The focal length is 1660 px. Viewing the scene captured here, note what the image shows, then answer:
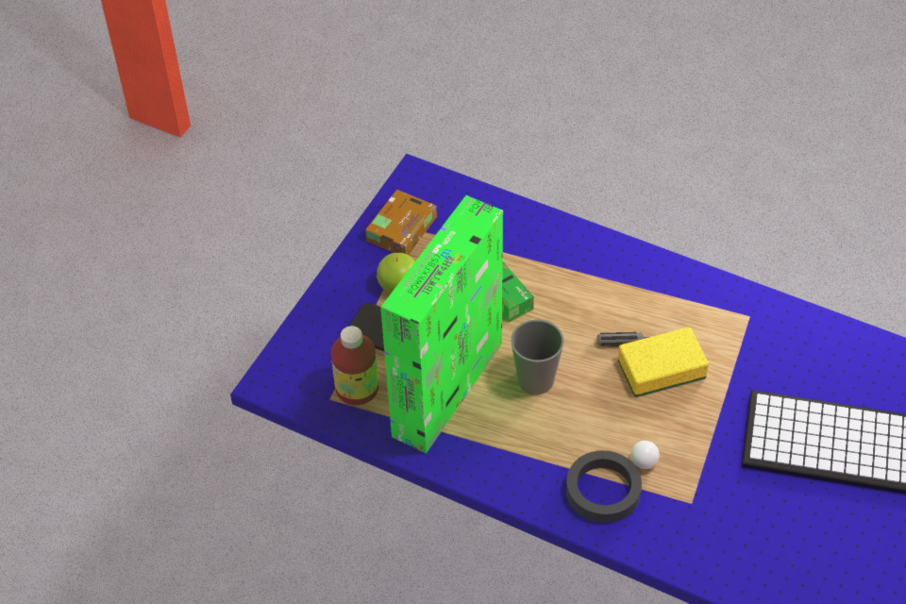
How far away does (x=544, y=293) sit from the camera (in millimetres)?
2541

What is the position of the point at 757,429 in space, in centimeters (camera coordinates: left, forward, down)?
(-43.3, 235.7, 18.2)

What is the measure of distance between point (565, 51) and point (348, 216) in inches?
28.86

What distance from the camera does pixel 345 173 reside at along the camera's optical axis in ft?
12.459

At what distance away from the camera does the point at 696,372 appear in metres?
2.412

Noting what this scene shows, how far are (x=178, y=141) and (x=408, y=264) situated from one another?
151.3 centimetres

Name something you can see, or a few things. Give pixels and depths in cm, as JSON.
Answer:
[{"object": "box", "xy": [401, 223], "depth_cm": 259.6}]

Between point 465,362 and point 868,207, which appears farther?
point 868,207

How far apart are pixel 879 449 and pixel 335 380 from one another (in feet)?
2.557

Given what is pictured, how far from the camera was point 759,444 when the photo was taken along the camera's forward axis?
2342 millimetres

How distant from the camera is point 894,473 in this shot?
2308mm

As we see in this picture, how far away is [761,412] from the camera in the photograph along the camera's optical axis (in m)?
2.375

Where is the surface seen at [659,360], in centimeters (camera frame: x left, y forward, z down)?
(-30.0, 241.1, 8.6)

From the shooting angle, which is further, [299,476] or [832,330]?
[299,476]

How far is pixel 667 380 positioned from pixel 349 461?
41.78 inches

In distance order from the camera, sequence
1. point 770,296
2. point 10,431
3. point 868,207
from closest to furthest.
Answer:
point 770,296 → point 10,431 → point 868,207

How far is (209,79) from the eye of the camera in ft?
13.113

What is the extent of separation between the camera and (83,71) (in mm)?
4024
